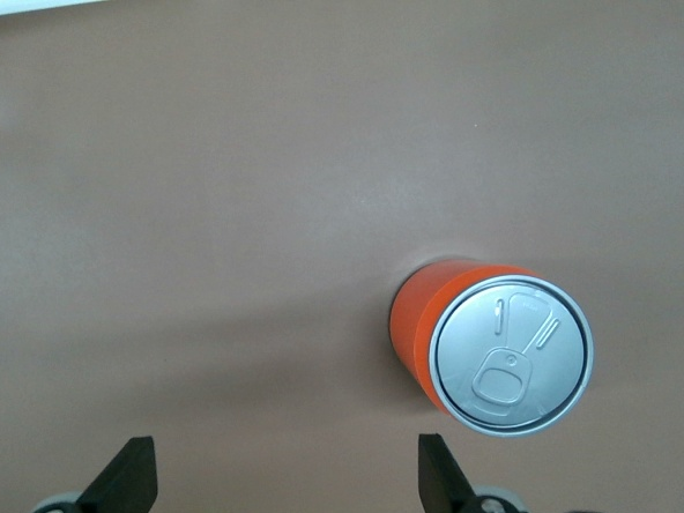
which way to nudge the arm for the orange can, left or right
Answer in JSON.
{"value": "right"}
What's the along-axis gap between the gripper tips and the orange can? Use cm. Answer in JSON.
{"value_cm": 27.8}
